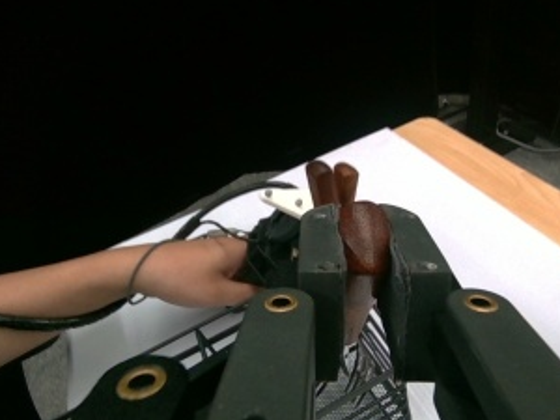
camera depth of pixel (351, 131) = 1.363 metres
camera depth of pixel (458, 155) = 0.566 metres
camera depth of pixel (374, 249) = 0.087 metres
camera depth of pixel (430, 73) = 1.428 metres
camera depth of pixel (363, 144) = 0.610 metres
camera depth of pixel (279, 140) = 1.237 metres
